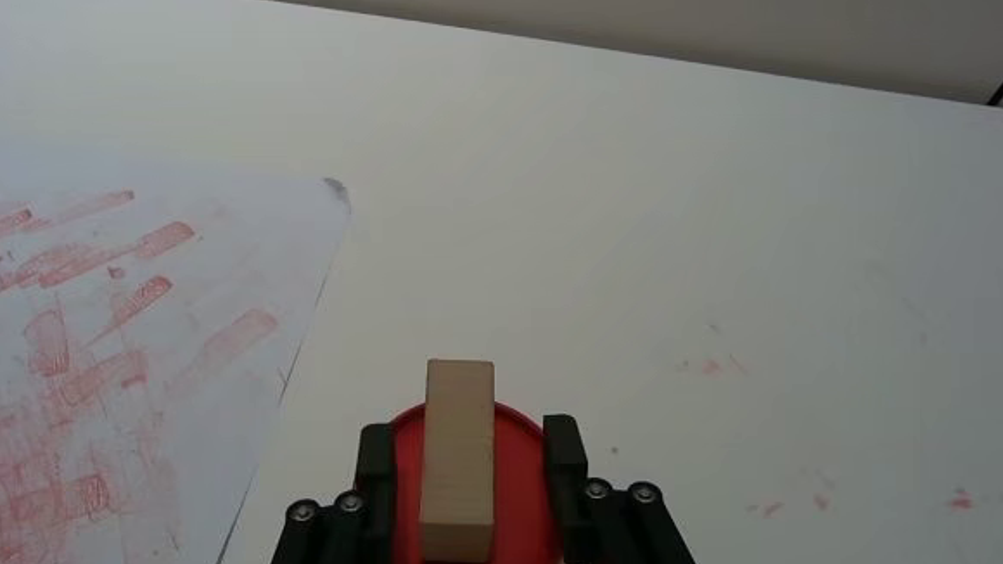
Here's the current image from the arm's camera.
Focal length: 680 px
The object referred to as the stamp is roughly forty-seven millimetres long.
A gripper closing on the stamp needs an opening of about sixteen millimetres.
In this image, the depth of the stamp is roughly one hundred fifty-eight millimetres.
